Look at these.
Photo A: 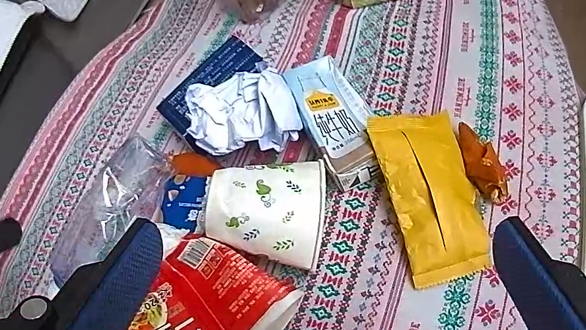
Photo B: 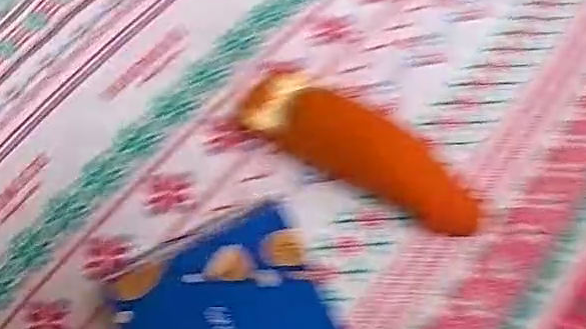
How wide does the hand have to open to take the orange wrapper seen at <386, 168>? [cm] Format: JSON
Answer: {"value_cm": 2.3}
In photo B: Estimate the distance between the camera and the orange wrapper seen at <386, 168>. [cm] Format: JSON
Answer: {"value_cm": 17.9}
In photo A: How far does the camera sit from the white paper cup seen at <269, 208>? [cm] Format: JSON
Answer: {"value_cm": 26.9}
